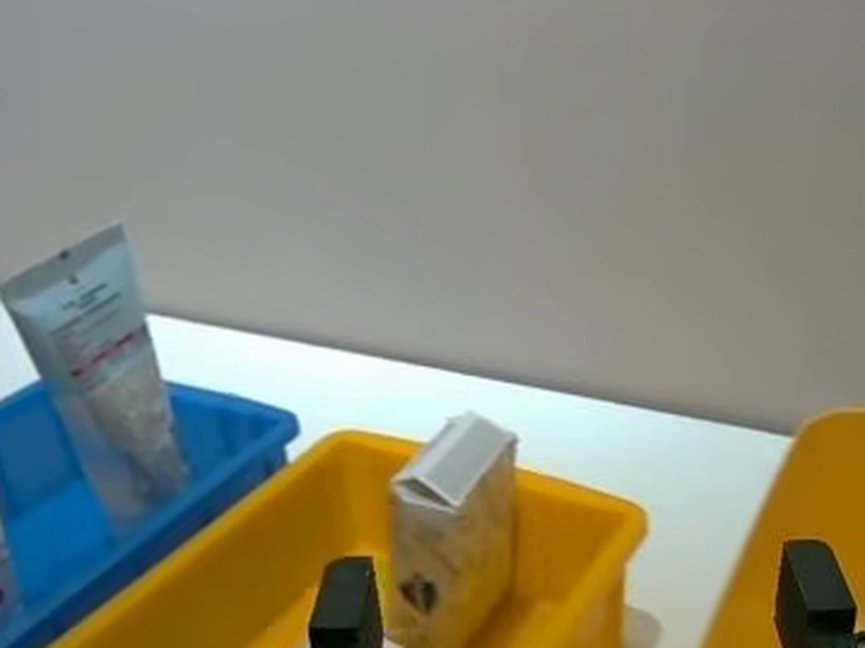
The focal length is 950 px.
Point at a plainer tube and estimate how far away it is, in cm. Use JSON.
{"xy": [102, 360], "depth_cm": 45.4}
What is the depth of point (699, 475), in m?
0.582
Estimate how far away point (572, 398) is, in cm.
66.1
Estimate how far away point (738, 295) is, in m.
0.592
